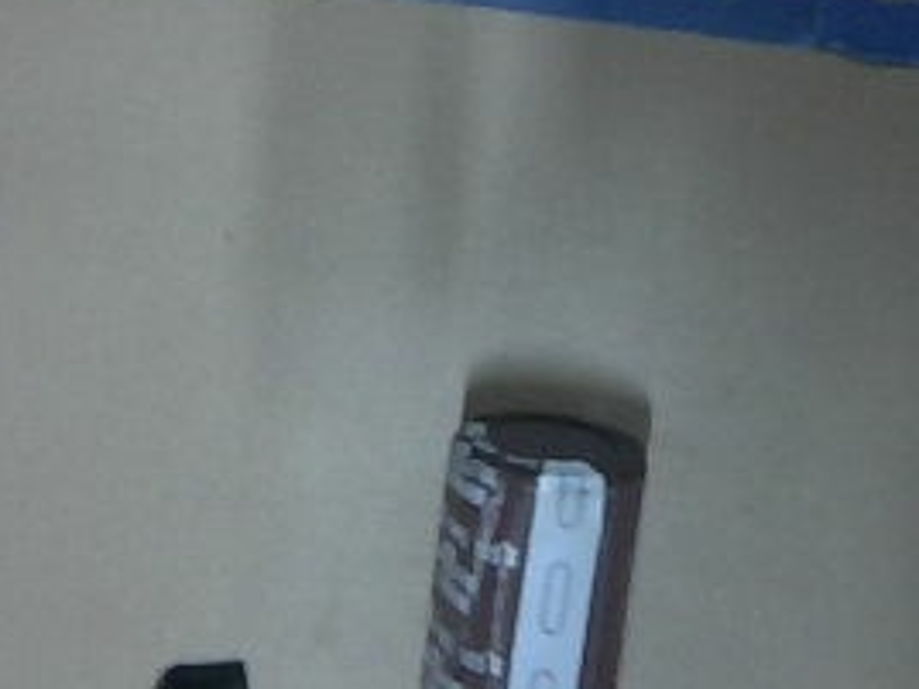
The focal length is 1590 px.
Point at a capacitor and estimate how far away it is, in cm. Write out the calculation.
Position in the image: (540, 491)
Opposite edges: (433, 601), (623, 626)
Apparent size = sqrt((623 - 433)^2 + (626 - 601)^2) = 192 px
True size ≈ 2.8 cm
Distance = focal length * true size / apparent size = 1590 * 2.8 / 192 = 23.2 cm
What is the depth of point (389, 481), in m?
0.258
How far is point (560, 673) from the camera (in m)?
0.231
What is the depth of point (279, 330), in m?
0.256
